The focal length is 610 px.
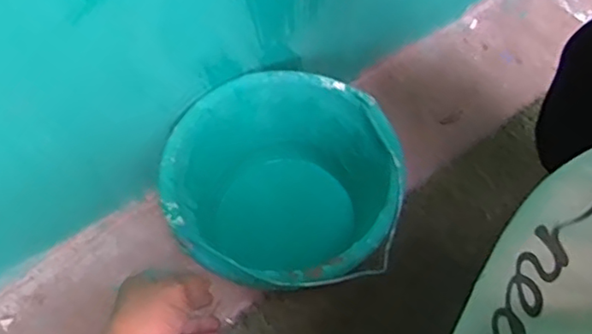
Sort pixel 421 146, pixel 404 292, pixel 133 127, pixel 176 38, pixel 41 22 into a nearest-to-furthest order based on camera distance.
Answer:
pixel 41 22 < pixel 176 38 < pixel 133 127 < pixel 404 292 < pixel 421 146

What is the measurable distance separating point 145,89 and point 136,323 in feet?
0.90

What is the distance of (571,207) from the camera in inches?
12.52

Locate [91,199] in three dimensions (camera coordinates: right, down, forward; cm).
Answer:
(-23.8, 3.7, 71.5)

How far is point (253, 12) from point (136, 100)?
15.0 centimetres

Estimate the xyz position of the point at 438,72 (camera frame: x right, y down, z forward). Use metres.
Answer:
(0.208, -0.138, 0.893)

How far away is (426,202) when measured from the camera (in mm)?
766

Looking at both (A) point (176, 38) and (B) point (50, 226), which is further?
(B) point (50, 226)

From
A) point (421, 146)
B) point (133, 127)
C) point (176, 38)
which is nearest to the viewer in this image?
point (176, 38)

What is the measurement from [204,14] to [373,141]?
22.2 centimetres

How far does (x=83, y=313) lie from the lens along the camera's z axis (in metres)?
0.71

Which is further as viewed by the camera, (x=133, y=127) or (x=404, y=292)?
(x=404, y=292)

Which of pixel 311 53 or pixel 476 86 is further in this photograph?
pixel 476 86

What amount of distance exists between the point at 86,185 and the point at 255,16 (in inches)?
10.50

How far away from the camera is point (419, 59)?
2.960ft

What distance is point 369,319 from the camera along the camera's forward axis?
2.327ft

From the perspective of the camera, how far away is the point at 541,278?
31.2 cm

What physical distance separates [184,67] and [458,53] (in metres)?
0.46

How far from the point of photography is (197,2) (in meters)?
0.57

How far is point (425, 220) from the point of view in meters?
0.76

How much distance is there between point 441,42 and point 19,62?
0.62 m

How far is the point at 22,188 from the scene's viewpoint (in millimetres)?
629

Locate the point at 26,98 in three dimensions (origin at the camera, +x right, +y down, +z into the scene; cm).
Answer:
(-23.6, -6.0, 53.6)
